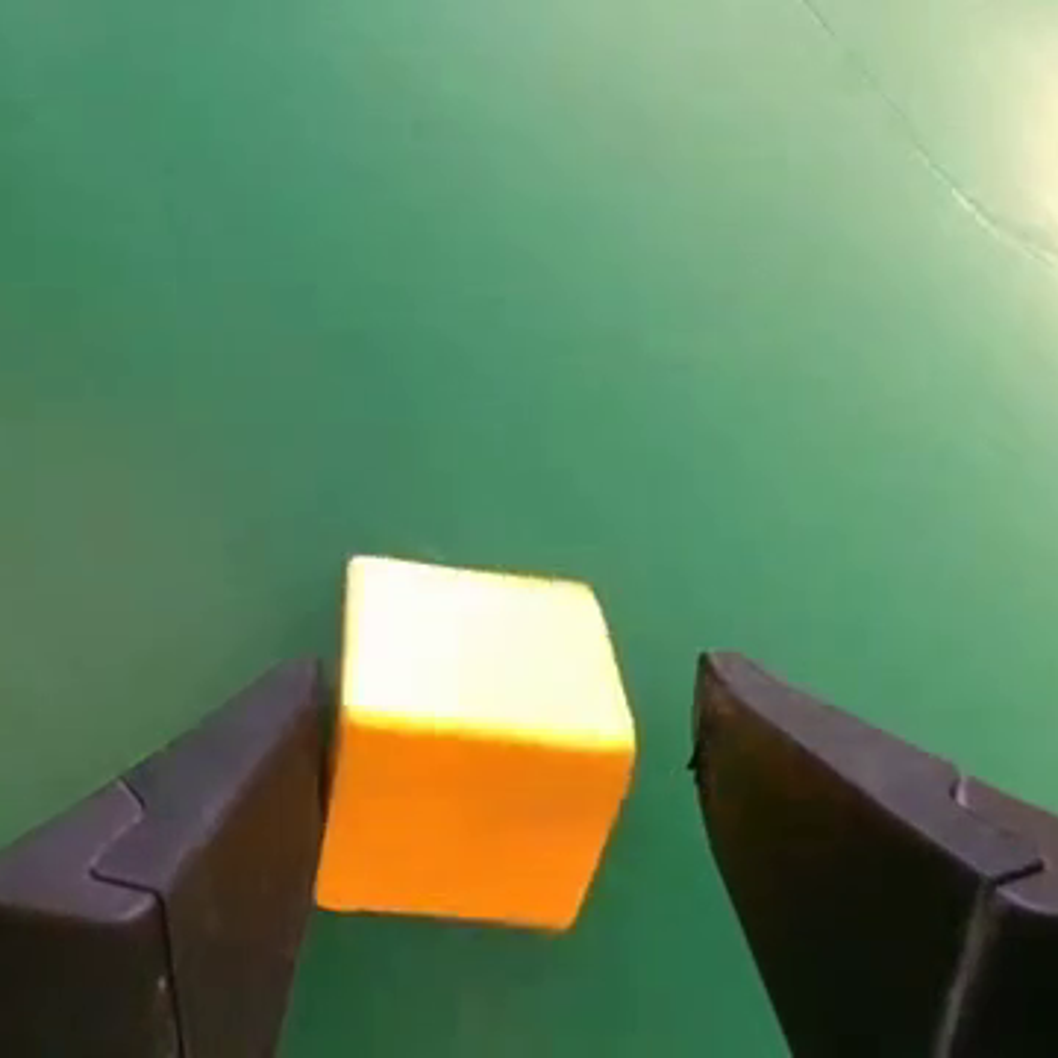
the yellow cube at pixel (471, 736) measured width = 1.1in
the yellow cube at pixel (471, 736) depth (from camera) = 3.5in
